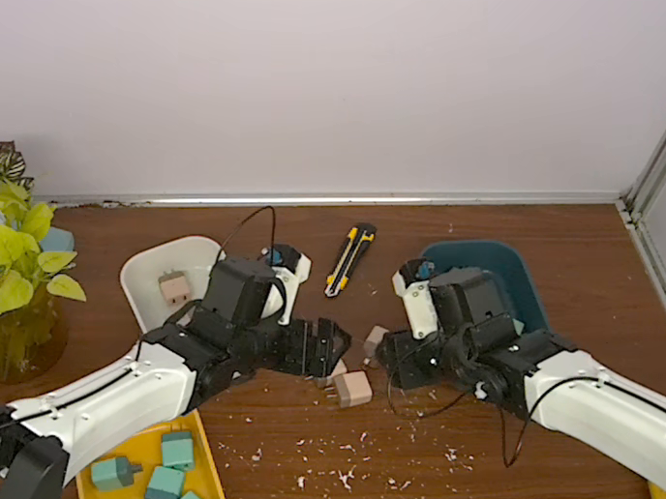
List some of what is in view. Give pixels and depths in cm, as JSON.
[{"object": "teal plug", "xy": [165, 485], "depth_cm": 88.7}, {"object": "yellow black utility knife", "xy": [358, 238], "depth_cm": 116.1}]
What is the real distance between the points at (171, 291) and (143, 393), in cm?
51.0
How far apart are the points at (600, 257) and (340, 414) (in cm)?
55.5
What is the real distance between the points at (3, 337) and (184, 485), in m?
0.34
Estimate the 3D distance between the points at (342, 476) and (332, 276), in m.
0.33
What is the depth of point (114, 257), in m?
1.08
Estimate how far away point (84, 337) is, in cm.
104.7
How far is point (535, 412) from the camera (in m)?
0.62
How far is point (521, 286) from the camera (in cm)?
105.1
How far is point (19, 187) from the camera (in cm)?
98.7
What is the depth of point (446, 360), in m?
0.75
